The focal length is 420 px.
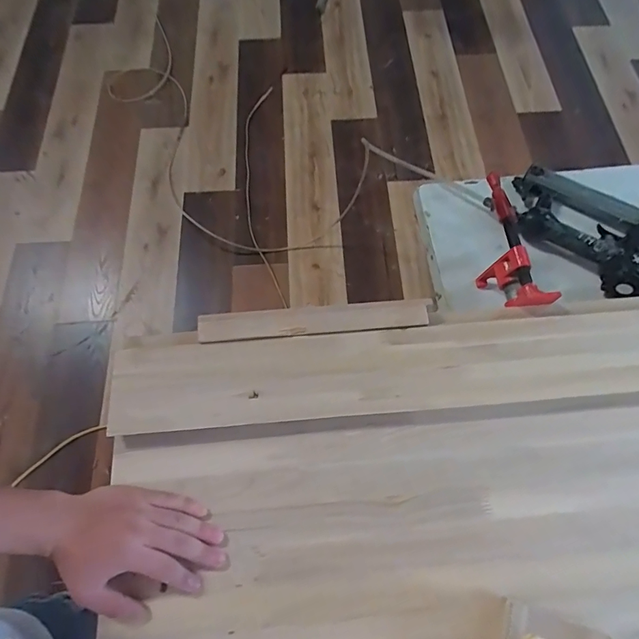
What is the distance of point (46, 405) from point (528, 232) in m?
1.395

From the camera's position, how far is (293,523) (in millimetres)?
437

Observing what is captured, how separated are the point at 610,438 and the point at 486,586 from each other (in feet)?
0.695

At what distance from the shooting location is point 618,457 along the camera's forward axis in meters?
0.458

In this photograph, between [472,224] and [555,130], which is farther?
[555,130]

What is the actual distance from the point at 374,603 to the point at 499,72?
2154 mm

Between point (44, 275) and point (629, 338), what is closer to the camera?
point (629, 338)

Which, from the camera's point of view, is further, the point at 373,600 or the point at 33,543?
the point at 373,600

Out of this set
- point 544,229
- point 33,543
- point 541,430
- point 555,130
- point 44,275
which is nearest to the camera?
point 33,543

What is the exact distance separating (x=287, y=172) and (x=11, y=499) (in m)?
1.553

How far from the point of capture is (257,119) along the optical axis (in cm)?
191.0

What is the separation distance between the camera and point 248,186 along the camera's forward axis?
5.468 feet

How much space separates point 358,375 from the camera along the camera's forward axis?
0.476 metres

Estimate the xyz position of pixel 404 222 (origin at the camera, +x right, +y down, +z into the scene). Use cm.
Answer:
(32.1, -36.7, 157.9)

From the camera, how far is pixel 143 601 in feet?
1.335

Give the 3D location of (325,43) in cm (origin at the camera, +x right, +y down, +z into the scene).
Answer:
(3.3, -138.6, 210.0)

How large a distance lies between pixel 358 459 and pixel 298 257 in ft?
3.754

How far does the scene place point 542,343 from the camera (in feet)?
1.611

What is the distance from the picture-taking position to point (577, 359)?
486mm

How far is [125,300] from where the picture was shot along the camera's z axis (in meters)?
1.429

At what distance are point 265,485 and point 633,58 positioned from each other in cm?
259.6

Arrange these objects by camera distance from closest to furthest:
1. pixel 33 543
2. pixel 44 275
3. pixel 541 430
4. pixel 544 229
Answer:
pixel 33 543 → pixel 541 430 → pixel 544 229 → pixel 44 275

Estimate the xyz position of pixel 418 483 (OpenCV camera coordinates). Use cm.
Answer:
(10.7, 17.7, 45.1)
